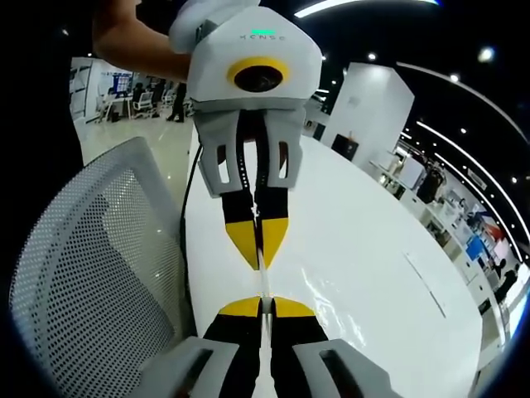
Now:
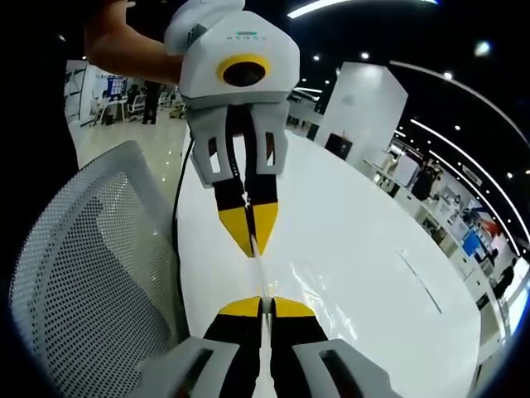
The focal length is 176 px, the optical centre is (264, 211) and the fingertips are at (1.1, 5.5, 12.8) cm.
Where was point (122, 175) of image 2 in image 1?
[129, 172]
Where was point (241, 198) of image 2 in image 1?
[250, 211]
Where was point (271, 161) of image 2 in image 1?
[283, 173]
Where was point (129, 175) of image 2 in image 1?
[136, 172]
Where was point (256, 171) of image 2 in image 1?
[267, 183]
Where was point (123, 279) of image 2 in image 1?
[129, 279]
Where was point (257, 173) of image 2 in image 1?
[268, 186]
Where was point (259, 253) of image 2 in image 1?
[265, 266]
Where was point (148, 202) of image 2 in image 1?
[155, 201]
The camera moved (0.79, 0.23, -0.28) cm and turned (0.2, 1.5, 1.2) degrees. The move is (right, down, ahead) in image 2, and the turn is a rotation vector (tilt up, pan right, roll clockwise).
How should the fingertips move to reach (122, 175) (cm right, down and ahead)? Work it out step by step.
In image 1: (129, 172)
Lens distortion: too large to triangulate
Depth by eye ≈ 19.1 cm
Right of the camera ≈ -20.9 cm
Down from the camera ≈ -5.3 cm
Offset = (right, down, depth) - fingertips = (-20.9, -5.3, 19.1) - (1.1, 5.5, 12.8) = (-22.0, -10.8, 6.3) cm
If I closed now, would that point be between the fingertips? no
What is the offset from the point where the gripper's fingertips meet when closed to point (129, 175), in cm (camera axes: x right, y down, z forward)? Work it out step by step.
In image 1: (136, 172)
Lens distortion: too large to triangulate
Depth by eye ≈ 20.8 cm
Right of the camera ≈ -20.8 cm
Down from the camera ≈ -5.6 cm
Offset = (right, down, depth) - fingertips = (-20.8, -5.6, 20.8) - (1.1, 5.5, 12.8) = (-21.9, -11.1, 8.0) cm
If I closed now, would that point be between the fingertips? no
